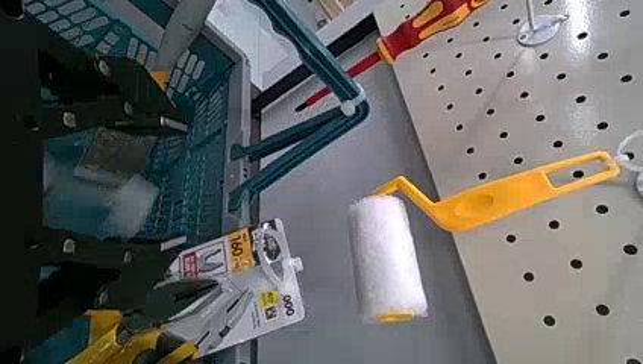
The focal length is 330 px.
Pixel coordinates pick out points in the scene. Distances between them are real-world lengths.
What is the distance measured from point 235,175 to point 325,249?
0.171 metres

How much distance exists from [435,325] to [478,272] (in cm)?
6.4

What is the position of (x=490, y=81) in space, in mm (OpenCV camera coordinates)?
(159, -98, 309)

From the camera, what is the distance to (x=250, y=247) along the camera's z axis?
0.692 ft

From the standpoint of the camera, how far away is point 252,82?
0.656 metres

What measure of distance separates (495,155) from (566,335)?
14.0 centimetres

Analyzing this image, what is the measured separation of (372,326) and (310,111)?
334 millimetres

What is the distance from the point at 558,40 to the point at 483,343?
0.869 feet

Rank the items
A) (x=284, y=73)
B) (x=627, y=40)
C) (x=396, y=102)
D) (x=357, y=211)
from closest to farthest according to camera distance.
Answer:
1. (x=357, y=211)
2. (x=627, y=40)
3. (x=396, y=102)
4. (x=284, y=73)

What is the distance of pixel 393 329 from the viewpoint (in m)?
0.297

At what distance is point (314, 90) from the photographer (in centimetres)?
53.9

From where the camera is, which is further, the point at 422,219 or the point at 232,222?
the point at 422,219

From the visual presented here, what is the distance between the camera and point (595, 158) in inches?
6.76

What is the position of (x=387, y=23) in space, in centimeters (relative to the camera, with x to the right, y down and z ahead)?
(8.8, -22.1, 44.7)

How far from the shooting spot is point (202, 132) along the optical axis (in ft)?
1.057

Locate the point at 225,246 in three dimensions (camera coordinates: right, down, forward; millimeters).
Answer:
(-65, 41, 217)

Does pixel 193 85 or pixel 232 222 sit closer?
pixel 232 222

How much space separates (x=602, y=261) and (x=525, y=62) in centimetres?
18.3

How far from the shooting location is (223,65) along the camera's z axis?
0.337 metres

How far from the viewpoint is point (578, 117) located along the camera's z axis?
0.249 meters

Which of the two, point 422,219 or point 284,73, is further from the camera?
point 284,73

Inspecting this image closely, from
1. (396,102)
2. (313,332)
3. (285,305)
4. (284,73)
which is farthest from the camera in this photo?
(284,73)

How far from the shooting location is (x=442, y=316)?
27.6cm
